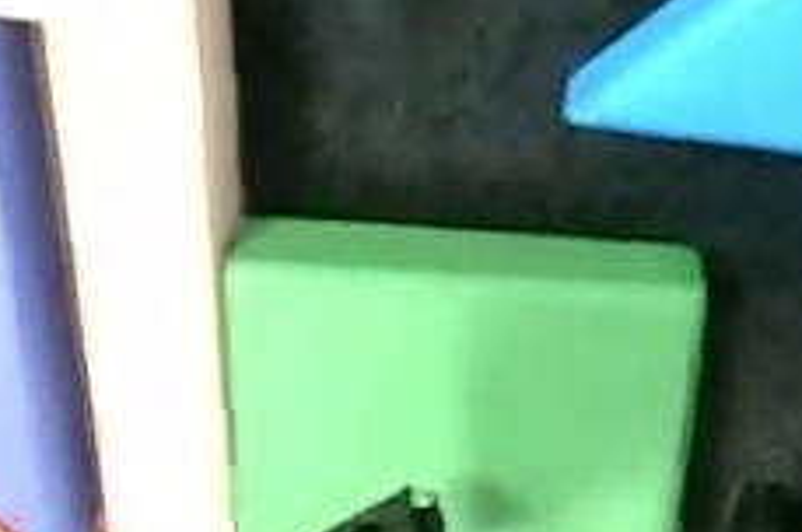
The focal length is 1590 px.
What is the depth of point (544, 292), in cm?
12.0
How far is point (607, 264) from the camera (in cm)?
12.1
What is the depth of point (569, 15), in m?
0.114
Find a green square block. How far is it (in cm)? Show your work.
Location: (509, 372)
Endpoints: (232, 416), (689, 450)
Span in pixels = sqrt((689 - 232)^2 + (450 - 416)^2) = 458 px
Actual span ≈ 3.7 cm
Depth = focal length * actual span / span in pixels = 1590 * 3.7 / 458 = 12.8 cm
